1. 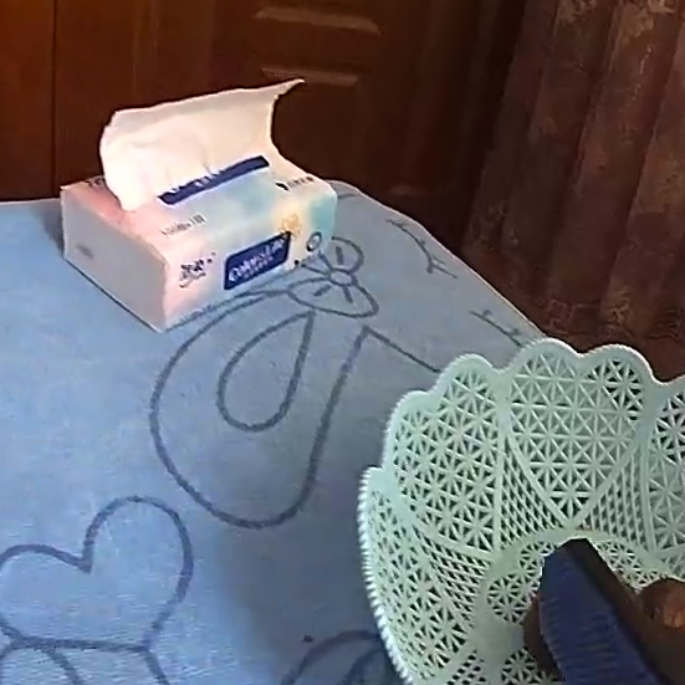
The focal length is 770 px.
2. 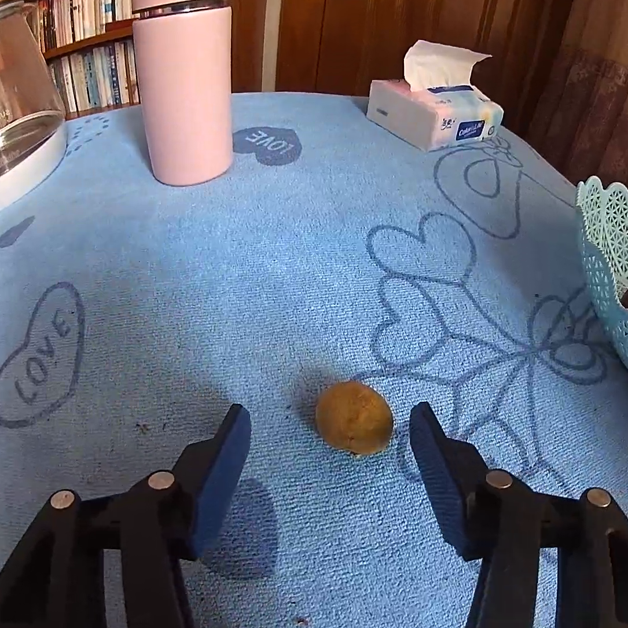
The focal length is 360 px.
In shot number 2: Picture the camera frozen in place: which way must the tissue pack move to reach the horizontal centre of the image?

left

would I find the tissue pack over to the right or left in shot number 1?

left

